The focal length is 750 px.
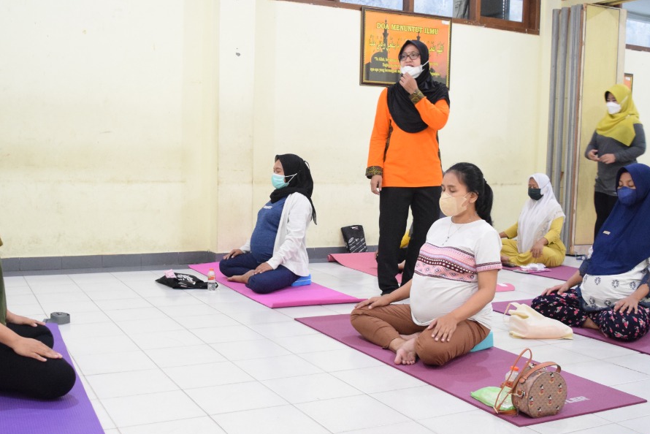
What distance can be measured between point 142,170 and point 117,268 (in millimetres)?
826

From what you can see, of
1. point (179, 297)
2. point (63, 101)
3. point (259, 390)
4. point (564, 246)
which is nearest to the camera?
point (259, 390)

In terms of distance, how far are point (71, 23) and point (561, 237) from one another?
4977mm

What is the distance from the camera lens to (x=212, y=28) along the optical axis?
6271 mm

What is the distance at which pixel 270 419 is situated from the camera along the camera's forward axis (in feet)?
8.87

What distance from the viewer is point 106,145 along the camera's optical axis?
5969 mm

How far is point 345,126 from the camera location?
22.9 ft

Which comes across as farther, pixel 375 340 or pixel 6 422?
pixel 375 340

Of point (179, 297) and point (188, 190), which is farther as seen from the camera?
point (188, 190)

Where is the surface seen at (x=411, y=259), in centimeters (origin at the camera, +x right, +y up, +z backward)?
(56, -28, -489)

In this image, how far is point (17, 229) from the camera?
18.6 ft

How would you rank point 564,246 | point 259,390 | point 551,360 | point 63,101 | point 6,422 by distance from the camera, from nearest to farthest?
point 6,422 → point 259,390 → point 551,360 → point 63,101 → point 564,246

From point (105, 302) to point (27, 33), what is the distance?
2.32 meters

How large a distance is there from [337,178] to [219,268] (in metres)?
1.75

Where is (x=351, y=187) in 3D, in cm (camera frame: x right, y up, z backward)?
(25, 28, -709)

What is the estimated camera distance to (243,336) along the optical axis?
390 centimetres

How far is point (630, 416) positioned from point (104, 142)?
176 inches

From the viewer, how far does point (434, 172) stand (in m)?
4.82

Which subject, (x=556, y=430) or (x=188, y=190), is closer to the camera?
(x=556, y=430)

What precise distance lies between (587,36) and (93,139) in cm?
489

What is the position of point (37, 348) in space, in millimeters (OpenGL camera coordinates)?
(-1031, -473, -2640)

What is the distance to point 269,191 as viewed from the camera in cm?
667

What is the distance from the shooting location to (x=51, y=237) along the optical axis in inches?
229
